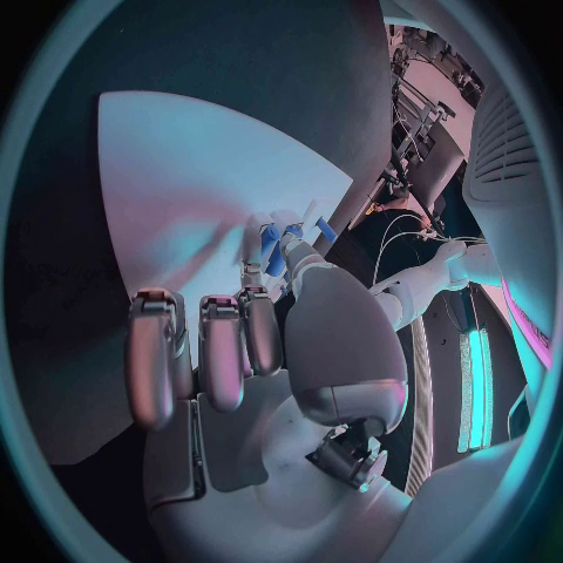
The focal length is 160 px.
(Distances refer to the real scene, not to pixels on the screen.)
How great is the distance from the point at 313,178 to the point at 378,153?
1.002 feet

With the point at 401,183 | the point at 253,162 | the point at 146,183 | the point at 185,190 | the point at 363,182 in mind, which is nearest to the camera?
the point at 146,183

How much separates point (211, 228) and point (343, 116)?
16.8 centimetres

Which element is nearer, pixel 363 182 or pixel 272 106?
pixel 272 106

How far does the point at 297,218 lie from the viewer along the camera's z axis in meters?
0.180

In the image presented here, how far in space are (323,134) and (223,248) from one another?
13.4cm

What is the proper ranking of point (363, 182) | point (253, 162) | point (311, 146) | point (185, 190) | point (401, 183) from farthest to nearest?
point (401, 183)
point (363, 182)
point (311, 146)
point (253, 162)
point (185, 190)

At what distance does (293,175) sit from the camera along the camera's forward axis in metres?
0.141

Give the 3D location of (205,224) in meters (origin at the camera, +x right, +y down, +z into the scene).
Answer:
(-0.051, -0.032, 0.102)

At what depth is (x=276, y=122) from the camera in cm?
8.7

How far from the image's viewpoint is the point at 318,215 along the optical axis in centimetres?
25.5

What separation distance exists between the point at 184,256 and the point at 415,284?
457 mm

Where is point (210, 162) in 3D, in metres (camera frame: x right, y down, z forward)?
(-0.038, -0.054, 0.075)

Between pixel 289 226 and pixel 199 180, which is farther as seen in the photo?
pixel 289 226

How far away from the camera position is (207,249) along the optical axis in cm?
12.0

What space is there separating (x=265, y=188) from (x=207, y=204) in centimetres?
5.4

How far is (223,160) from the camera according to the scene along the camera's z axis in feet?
0.262

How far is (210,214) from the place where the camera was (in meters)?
0.100

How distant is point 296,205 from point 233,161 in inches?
4.45

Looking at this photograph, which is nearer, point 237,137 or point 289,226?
point 237,137

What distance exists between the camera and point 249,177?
0.105 meters

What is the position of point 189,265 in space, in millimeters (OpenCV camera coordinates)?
(-70, -10, 114)

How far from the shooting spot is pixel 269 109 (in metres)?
0.076
